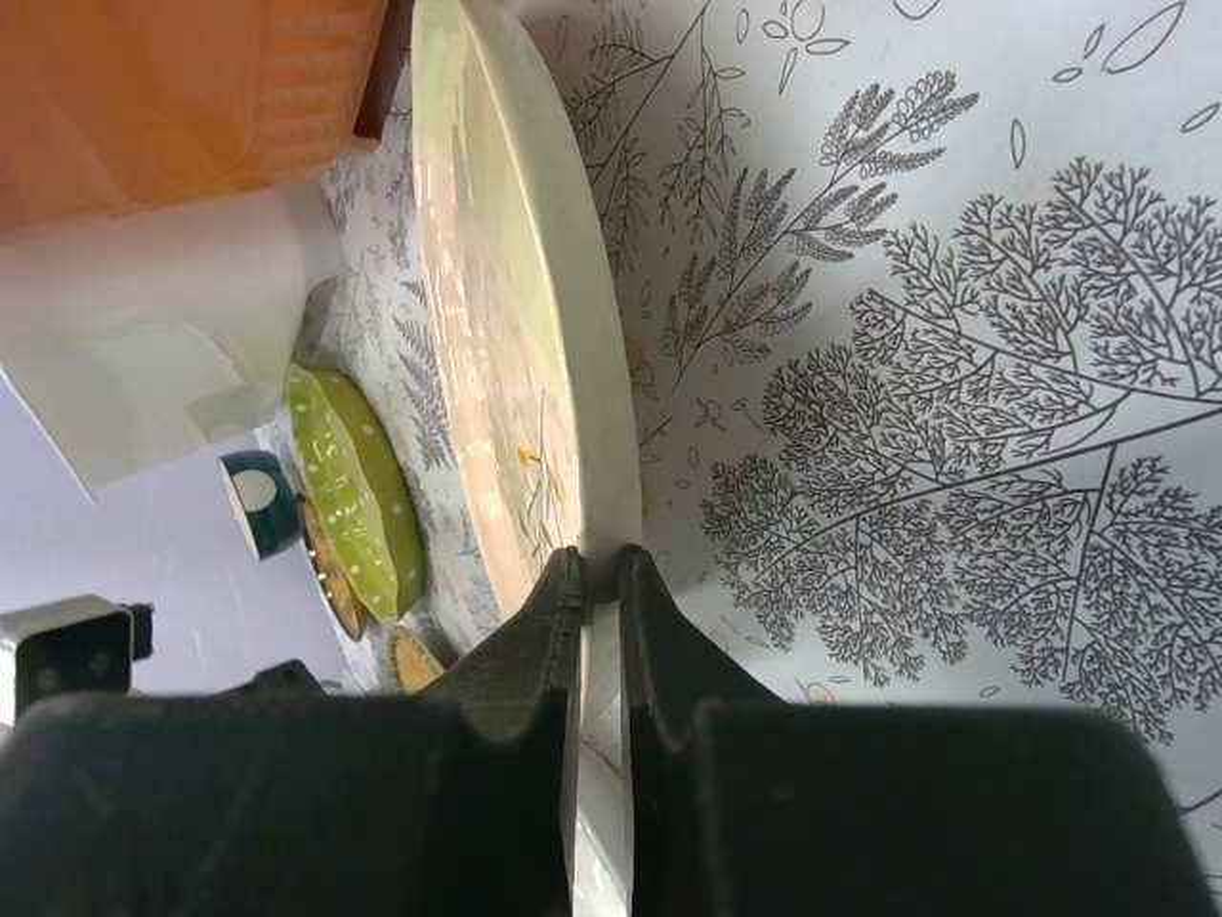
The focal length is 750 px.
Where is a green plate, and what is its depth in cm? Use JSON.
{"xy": [379, 511], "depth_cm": 45.0}
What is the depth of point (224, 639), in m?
0.90
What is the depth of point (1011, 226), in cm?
13.0
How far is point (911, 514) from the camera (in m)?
0.17
